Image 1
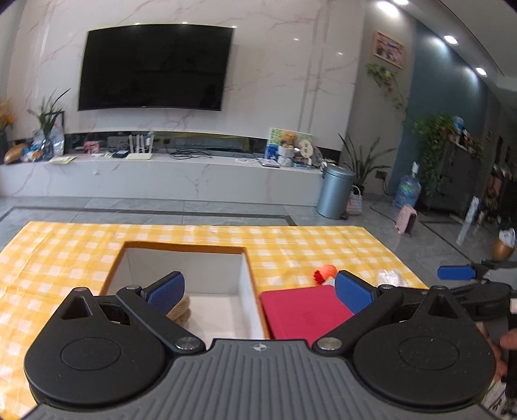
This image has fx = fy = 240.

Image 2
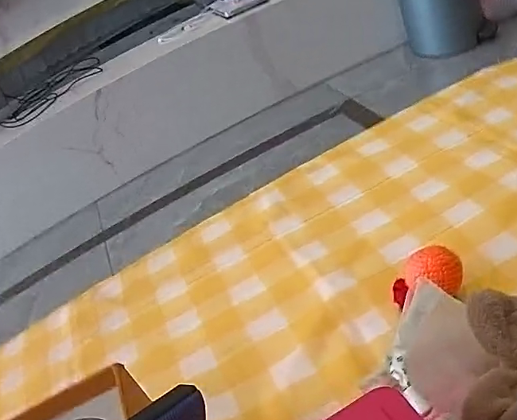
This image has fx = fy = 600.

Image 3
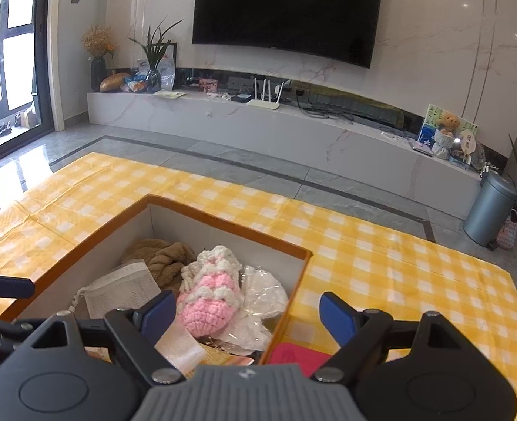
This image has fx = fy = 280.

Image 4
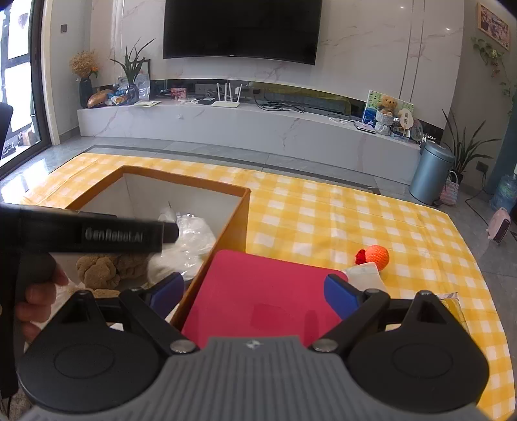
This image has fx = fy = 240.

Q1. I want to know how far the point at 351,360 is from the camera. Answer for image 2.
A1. approximately 38 centimeters

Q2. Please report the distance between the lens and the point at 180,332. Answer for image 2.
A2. approximately 47 centimeters

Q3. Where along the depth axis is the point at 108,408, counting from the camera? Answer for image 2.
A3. approximately 31 centimeters

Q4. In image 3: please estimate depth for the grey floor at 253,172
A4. approximately 148 centimeters

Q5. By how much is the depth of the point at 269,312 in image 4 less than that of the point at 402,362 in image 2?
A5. 14 centimeters

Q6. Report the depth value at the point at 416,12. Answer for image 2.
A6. approximately 158 centimeters

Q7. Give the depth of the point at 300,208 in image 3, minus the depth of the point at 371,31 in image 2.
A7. -119 centimeters

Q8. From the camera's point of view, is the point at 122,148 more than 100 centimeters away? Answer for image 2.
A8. yes

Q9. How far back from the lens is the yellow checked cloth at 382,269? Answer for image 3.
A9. approximately 41 centimeters

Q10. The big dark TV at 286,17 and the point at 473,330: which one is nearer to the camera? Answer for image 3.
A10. the point at 473,330

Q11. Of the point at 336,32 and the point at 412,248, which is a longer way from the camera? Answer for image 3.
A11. the point at 336,32

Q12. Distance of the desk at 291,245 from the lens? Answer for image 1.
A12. approximately 62 centimeters

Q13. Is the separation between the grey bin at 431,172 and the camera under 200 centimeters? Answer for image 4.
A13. yes

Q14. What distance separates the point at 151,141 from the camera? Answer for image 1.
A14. approximately 163 centimeters

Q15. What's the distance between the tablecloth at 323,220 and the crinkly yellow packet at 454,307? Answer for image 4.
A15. approximately 27 centimeters

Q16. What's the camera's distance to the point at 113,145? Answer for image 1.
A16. approximately 159 centimeters

